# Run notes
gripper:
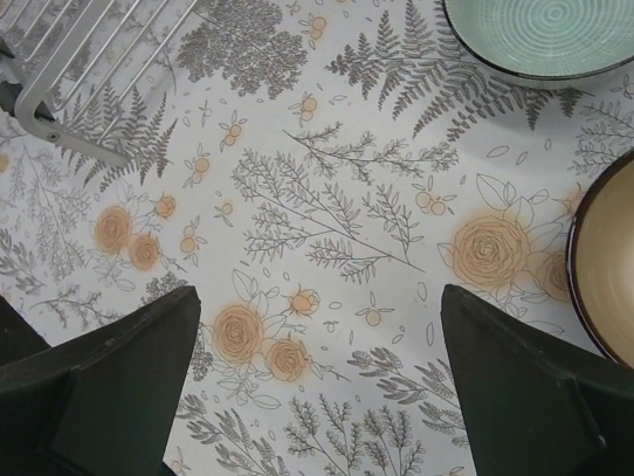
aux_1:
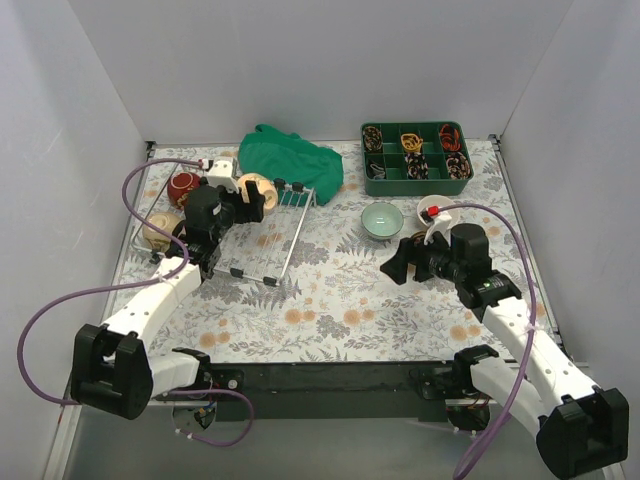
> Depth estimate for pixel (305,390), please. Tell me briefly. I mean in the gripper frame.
Pixel (305,390) sits about 28.7 cm away.
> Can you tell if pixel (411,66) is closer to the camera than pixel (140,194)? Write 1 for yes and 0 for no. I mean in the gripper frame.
1
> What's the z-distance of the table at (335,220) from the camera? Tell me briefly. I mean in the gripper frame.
Close to 29.5 cm.
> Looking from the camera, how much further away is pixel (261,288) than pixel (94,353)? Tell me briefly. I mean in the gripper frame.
I'd say 22.2 cm.
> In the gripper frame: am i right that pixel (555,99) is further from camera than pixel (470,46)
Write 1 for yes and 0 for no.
1
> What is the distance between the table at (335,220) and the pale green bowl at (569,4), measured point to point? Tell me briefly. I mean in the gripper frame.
The distance is about 17.6 cm.
